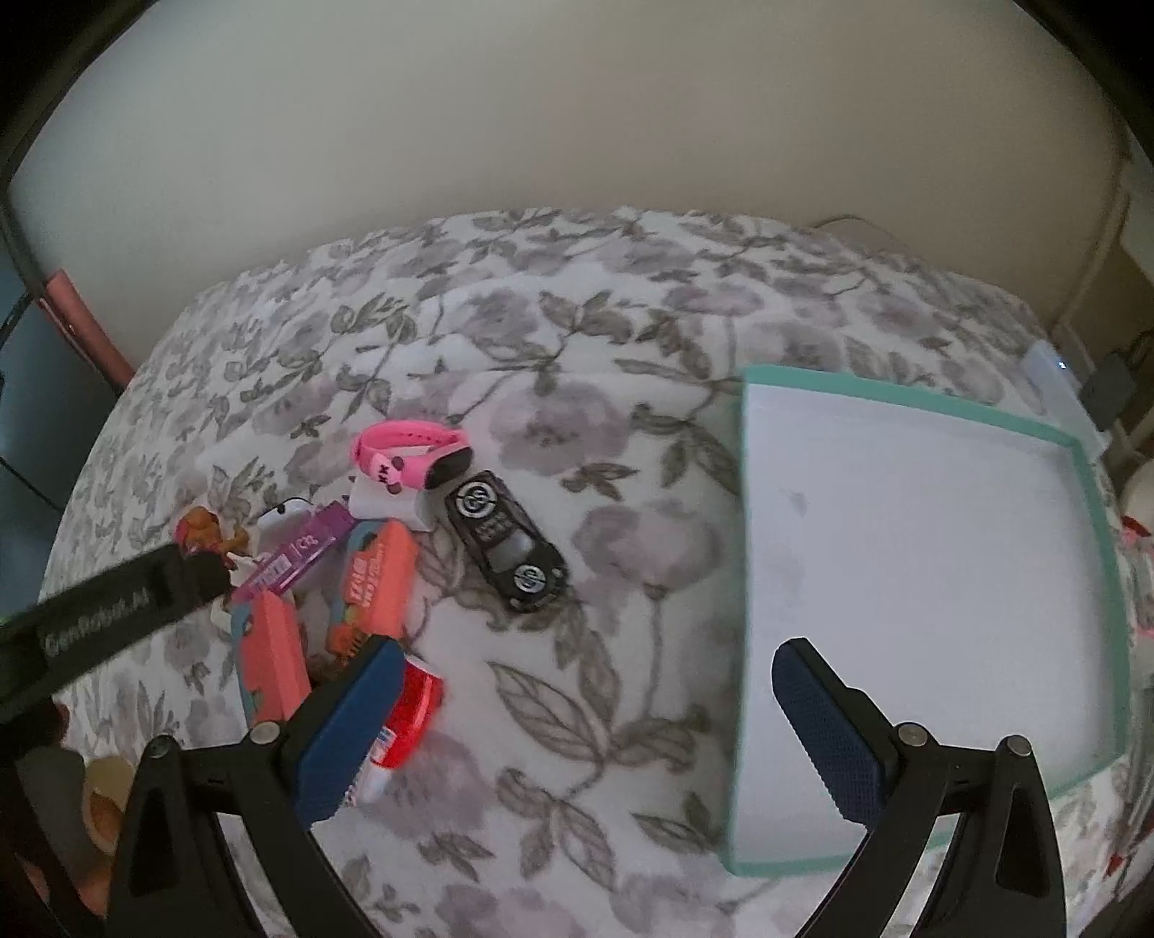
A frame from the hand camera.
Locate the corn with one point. Not in this picture
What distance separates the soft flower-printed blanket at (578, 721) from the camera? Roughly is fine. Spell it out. Seven inches
